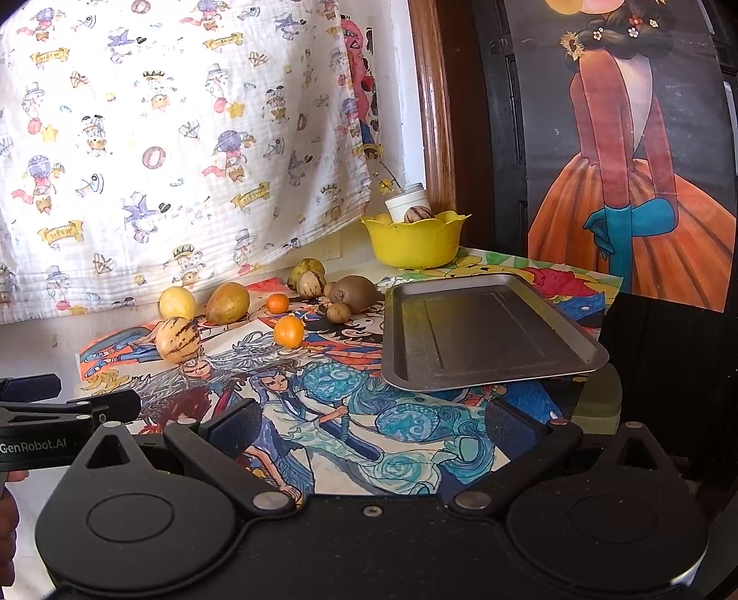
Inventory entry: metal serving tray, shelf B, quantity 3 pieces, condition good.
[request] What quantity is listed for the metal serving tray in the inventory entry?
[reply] 3 pieces
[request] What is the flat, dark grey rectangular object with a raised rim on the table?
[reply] It is a metal tray.
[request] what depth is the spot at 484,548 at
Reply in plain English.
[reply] The camera is 4.4 cm from the spot at 484,548.
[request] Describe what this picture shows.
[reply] A gripper faces a table with a colourful illustrated covering, holding assorted fruit, a metal tray and a yellow bowl, with a printed white curtain and a painting of a figure in an orange skirt behind it.
